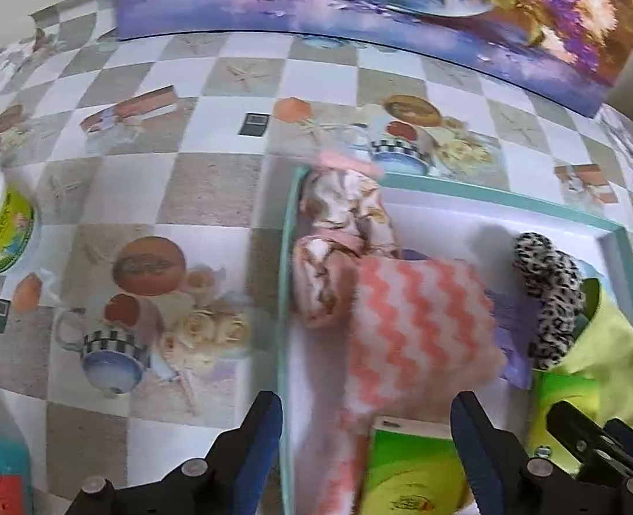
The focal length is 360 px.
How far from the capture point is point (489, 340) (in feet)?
0.510

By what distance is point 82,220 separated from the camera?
220 millimetres

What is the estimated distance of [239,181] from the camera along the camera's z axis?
0.791 feet

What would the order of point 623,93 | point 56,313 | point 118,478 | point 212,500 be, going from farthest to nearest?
1. point 623,93
2. point 56,313
3. point 118,478
4. point 212,500

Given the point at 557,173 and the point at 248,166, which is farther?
the point at 557,173

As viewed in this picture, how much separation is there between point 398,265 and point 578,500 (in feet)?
0.424

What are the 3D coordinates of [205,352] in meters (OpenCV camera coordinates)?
(-0.065, 0.052, 0.193)

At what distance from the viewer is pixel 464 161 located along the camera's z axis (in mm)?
271

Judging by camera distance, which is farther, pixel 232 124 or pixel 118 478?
pixel 232 124

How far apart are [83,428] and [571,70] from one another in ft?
1.867

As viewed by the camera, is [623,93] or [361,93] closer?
[361,93]

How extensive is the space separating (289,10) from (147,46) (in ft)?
0.503

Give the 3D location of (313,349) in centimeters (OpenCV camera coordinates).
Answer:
(-0.2, 5.1, 19.6)

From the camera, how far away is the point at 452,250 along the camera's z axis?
0.760ft

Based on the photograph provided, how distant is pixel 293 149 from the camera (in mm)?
256

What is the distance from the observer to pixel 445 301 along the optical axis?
0.156 meters

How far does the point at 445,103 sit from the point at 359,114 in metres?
0.091

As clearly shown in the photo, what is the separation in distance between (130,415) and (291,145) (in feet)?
0.691

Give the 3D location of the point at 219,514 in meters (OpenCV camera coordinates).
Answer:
(-0.023, 0.054, 0.061)

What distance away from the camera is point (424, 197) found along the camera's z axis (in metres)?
0.234

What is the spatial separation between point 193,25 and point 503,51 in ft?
1.094

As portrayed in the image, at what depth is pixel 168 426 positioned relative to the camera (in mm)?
174

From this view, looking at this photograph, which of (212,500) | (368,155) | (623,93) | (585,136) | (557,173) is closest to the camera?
(212,500)
